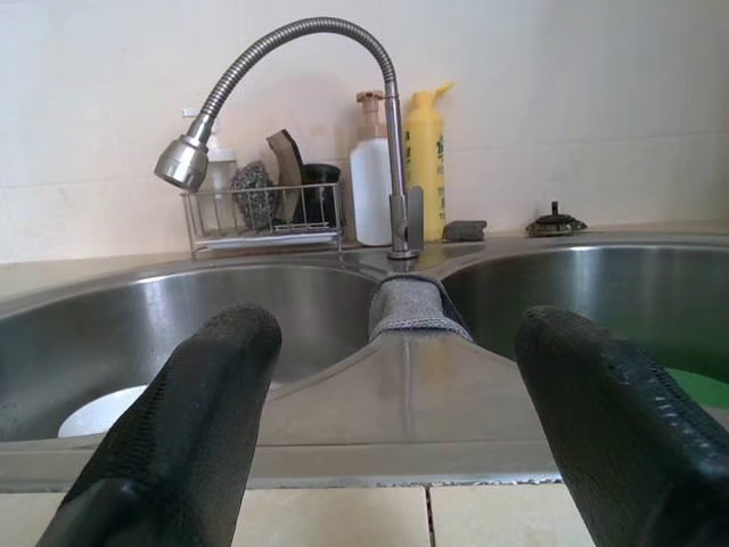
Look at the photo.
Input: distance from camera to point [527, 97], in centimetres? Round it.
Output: 60 cm.
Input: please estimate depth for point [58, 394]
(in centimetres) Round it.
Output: 47 cm.
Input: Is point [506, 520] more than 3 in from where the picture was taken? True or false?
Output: True.
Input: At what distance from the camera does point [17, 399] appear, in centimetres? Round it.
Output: 43 cm.
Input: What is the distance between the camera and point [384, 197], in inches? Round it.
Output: 23 in.
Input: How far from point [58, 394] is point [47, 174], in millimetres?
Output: 360 mm.
